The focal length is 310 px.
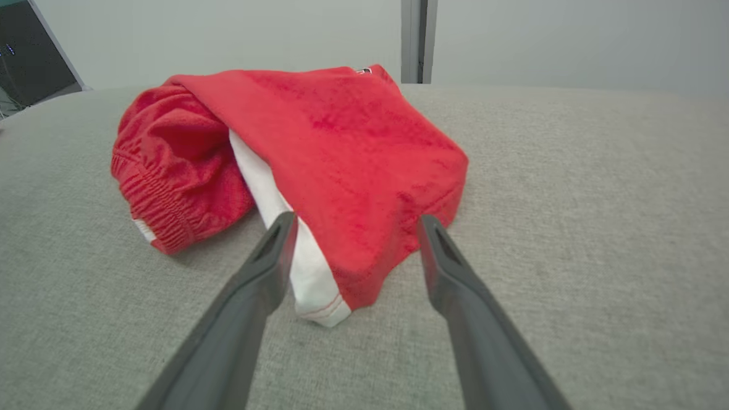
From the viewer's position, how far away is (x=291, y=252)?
9.5 cm

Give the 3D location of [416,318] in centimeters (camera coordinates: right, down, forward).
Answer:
(2.3, 5.1, 13.6)

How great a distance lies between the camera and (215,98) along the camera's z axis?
0.557 feet

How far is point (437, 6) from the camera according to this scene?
0.548m

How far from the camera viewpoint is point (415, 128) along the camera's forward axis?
179 millimetres

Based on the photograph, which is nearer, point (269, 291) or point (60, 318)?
point (269, 291)

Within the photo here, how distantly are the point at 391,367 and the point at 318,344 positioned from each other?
33mm

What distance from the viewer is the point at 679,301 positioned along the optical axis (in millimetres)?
132

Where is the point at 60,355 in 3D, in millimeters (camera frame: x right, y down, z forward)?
(-147, 73, 135)

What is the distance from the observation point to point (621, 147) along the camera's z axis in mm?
223

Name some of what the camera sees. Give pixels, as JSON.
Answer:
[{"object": "garment", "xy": [338, 172]}]

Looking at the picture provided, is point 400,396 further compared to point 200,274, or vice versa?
point 200,274

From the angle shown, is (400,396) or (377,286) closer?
(400,396)

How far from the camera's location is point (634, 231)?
0.162 metres

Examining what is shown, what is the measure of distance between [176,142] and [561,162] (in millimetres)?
245

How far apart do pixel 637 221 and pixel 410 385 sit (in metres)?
0.158

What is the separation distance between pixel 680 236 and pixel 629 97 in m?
0.214

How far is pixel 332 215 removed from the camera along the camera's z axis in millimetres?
141
